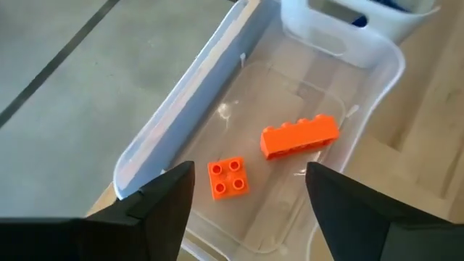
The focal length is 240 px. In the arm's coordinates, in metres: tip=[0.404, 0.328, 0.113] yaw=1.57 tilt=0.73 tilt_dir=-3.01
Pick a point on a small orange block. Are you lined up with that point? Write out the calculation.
Small orange block: at (228, 177)
Going straight down, the gripper lands at: (259, 199)
Offset right in the picture ≈ -0.026 m
Offset up in the picture ≈ 0.016 m
Picture right, in the arm's axes = (cos(yaw), sin(yaw)) = (cos(1.57), sin(1.57)) = (0.001, 1.000)
Picture up, in the arm's axes = (-sin(yaw), cos(yaw)) = (-1.000, 0.001)
Move = offset right × picture right + offset up × picture up = -0.026 × (0.001, 1.000) + 0.016 × (-1.000, 0.001) = (-0.016, -0.026) m
Target = tip + move = (0.404, 0.328) + (-0.016, -0.026) = (0.388, 0.302) m
Distance to move = √((-0.016)² + (-0.026)²) = 0.031 m
Lined up (within 0.02 m)? 0.031 ≥ 0.02, so no
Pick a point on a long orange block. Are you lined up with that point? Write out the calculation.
Long orange block: at (300, 136)
Going straight down, the gripper lands at: (259, 199)
Offset right in the picture ≈ 0.037 m
Offset up in the picture ≈ 0.048 m
Picture right, in the arm's axes = (cos(yaw), sin(yaw)) = (cos(1.57), sin(1.57)) = (0.001, 1.000)
Picture up, in the arm's axes = (-sin(yaw), cos(yaw)) = (-1.000, 0.001)
Move = offset right × picture right + offset up × picture up = 0.037 × (0.001, 1.000) + 0.048 × (-1.000, 0.001) = (-0.048, 0.037) m
Target = tip + move = (0.404, 0.328) + (-0.048, 0.037) = (0.356, 0.365) m
Distance to move = √((-0.048)² + 0.037²) = 0.061 m
Lined up (within 0.02 m)? 0.061 ≥ 0.02, so no
